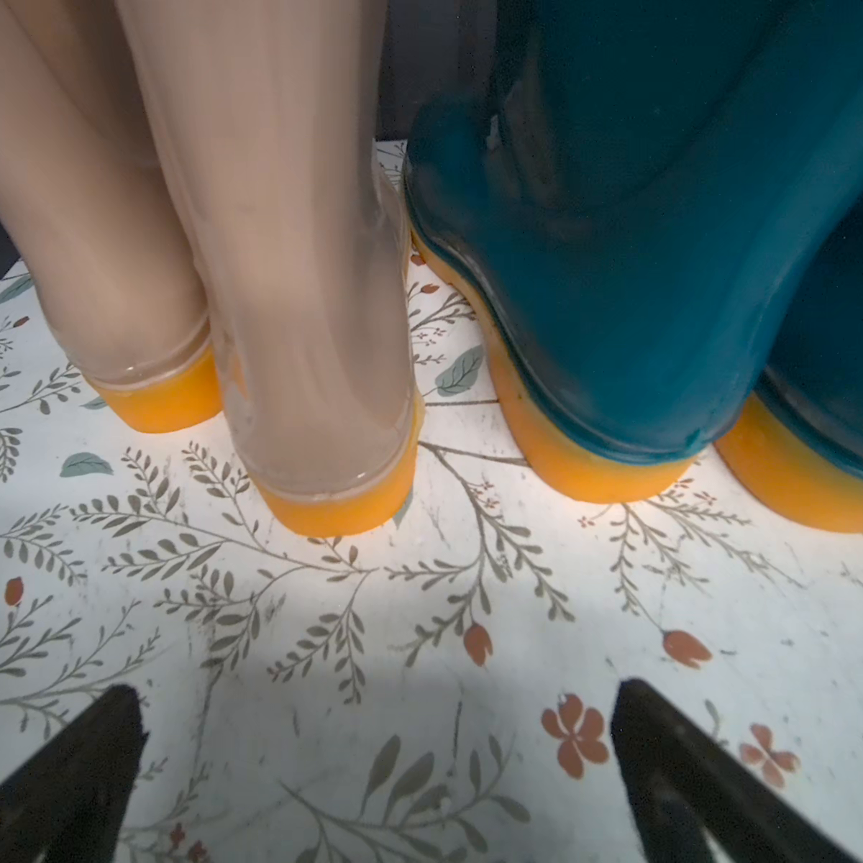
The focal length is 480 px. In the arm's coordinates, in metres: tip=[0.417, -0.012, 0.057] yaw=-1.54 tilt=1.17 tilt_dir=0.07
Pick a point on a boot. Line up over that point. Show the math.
Boot: at (11, 79)
Where the gripper would land: (388, 743)
Error right in the picture ≈ -0.069 m
Error up in the picture ≈ 0.094 m
Picture right, in the arm's axes = (cos(yaw), sin(yaw)) = (cos(-1.54), sin(-1.54)) = (0.031, -1.000)
Picture up, in the arm's axes = (-sin(yaw), cos(yaw)) = (1.000, 0.031)
Move = error right * picture right + error up * picture up = -0.069 * (0.031, -1.000) + 0.094 * (1.000, 0.031) = (0.092, 0.072) m
Target = tip + move = (0.417, -0.012) + (0.092, 0.072) = (0.509, 0.060) m
Distance to move = sqrt(0.092^2 + 0.072^2) = 0.117 m
Lined up to begin with (within 0.02 m)? 0.117 >= 0.02, so no
